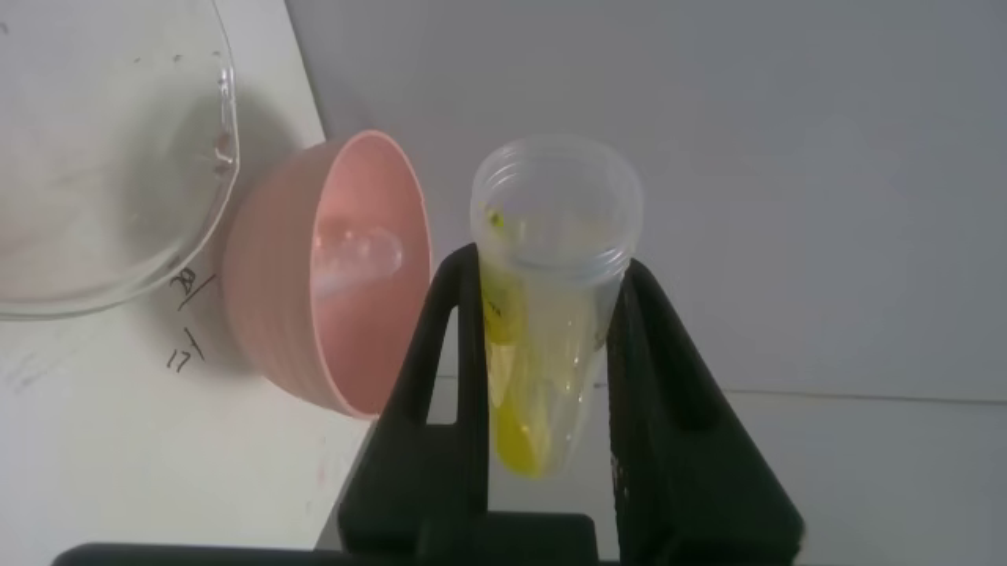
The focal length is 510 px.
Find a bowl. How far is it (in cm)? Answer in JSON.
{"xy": [348, 371], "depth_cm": 29.0}
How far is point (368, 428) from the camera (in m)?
0.408
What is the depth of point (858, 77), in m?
0.280
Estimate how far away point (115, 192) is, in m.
0.192
